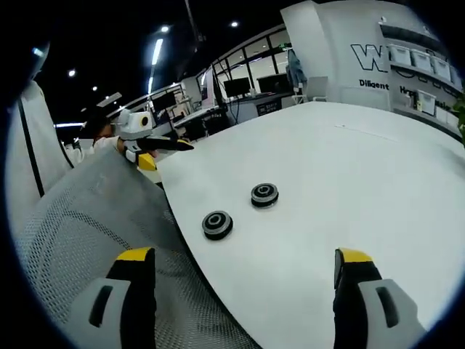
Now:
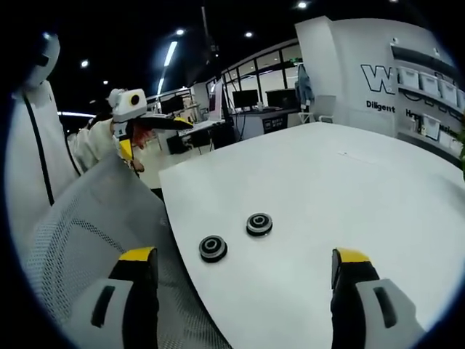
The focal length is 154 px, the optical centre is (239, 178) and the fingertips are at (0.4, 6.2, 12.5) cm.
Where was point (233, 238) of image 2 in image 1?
[238, 211]
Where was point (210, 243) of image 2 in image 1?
[213, 219]
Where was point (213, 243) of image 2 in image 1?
[217, 219]
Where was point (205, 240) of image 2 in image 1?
[208, 216]
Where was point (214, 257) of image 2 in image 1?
[219, 233]
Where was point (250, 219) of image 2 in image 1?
[254, 190]
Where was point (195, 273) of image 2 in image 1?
[199, 254]
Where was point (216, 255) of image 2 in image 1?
[221, 230]
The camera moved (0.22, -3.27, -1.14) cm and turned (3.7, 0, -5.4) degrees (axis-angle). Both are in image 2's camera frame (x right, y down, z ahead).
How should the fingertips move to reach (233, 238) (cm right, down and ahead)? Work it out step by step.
Match in image 1: (238, 211)
Lens distortion: too large to triangulate
Depth ≈ 24.5 cm
Right of the camera ≈ -1.0 cm
Down from the camera ≈ 10.1 cm
From the fingertips = (right, down, depth) - fingertips = (-1.0, 10.1, 24.5) - (0.4, 6.2, 12.5) = (-1.4, 3.9, 12.0) cm
Between the fingers? no
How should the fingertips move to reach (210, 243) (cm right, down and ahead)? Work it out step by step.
Match in image 1: (213, 219)
Lens distortion: too large to triangulate
Depth ≈ 21.9 cm
Right of the camera ≈ -4.5 cm
Down from the camera ≈ 10.0 cm
From the fingertips = (right, down, depth) - fingertips = (-4.5, 10.0, 21.9) - (0.4, 6.2, 12.5) = (-4.9, 3.8, 9.4) cm
Between the fingers? no
